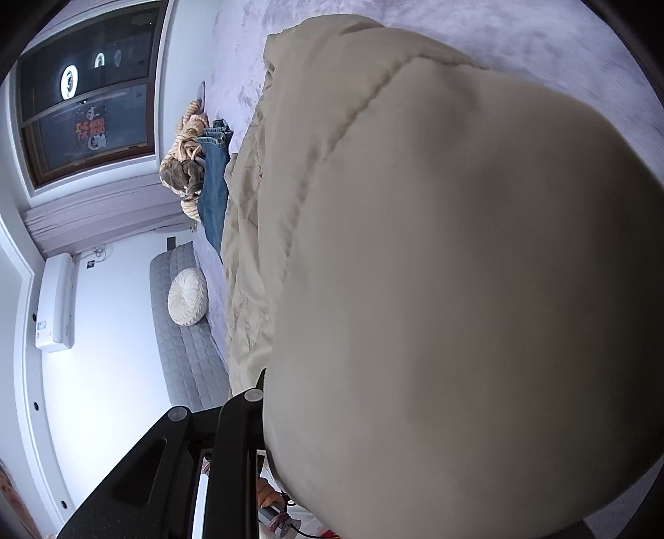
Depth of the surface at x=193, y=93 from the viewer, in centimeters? 125.0 cm.
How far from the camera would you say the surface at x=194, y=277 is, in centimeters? 142.2 cm.
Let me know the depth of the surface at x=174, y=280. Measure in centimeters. 161.4 cm.
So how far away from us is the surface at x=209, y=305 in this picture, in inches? 55.8 in.
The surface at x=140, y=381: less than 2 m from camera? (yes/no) Yes.
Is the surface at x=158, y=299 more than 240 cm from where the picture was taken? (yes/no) No.
